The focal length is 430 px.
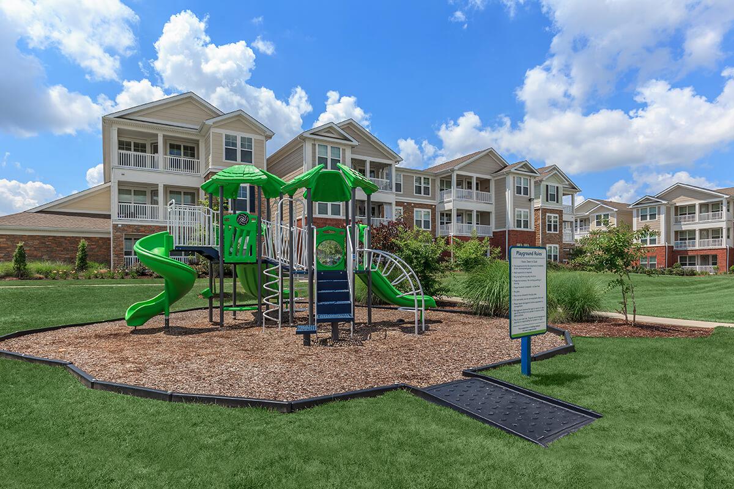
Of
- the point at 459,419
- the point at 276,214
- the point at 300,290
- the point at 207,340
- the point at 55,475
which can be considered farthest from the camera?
the point at 300,290

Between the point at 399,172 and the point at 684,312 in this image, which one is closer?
the point at 684,312

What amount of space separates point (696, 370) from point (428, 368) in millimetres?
3577

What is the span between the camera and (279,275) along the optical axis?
31.2 ft

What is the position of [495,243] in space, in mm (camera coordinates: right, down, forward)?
(11641, -83, 38594)

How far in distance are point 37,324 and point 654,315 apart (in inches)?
639

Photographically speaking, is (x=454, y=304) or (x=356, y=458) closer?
(x=356, y=458)

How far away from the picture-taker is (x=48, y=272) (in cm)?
2136

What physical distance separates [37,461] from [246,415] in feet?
5.25

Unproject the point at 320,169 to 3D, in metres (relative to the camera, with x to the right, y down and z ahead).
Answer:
(-0.93, -1.52, 8.59)

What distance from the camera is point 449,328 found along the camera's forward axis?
9461 mm

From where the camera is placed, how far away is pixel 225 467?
312 cm

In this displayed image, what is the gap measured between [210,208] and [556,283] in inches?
362

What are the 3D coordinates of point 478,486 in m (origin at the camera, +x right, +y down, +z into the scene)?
(0.76, 1.64, 2.89)

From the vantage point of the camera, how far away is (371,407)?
14.2 feet

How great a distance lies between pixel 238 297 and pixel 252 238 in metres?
6.90

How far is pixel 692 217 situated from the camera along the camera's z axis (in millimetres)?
44969

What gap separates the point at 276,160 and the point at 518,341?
89.7ft

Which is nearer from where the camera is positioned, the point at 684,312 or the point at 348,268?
the point at 348,268

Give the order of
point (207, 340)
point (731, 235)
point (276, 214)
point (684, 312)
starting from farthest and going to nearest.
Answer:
point (731, 235) → point (684, 312) → point (276, 214) → point (207, 340)

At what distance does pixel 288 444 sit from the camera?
3.48 metres

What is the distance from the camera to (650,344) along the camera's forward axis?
7449 mm

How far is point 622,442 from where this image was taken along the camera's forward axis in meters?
3.56
